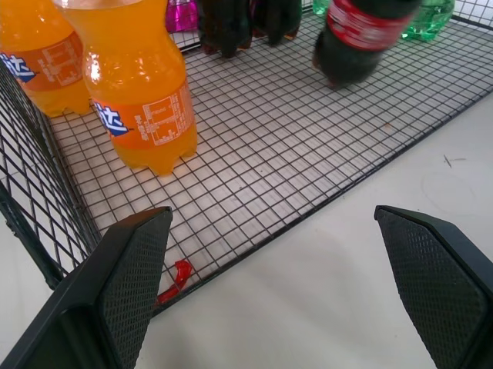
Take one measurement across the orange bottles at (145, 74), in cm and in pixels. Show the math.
Actual size ≈ 6.0 cm
Endpoints: (90, 95), (183, 61)
Apparent size = √((183 - 90)² + (95 - 61)²) = 99 px
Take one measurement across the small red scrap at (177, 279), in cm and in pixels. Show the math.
Actual size ≈ 2.6 cm
Endpoints: (166, 301), (187, 261)
Apparent size = √((187 - 166)² + (301 - 261)²) = 45 px
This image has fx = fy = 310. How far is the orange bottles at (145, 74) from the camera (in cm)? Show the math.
Depth = focal length · actual size / apparent size = 310 · 6.0 / 99 = 18.8 cm
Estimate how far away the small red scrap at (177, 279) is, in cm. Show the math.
Depth = focal length · actual size / apparent size = 310 · 2.6 / 45 = 17.9 cm
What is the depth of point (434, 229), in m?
0.076
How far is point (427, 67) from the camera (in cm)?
32.6
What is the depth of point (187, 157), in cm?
24.8
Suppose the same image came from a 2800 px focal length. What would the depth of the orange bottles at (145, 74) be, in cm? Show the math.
Depth = focal length · actual size / apparent size = 2800 · 6.0 / 99 = 169.7 cm
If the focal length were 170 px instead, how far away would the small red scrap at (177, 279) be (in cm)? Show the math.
Depth = focal length · actual size / apparent size = 170 · 2.6 / 45 = 9.8 cm
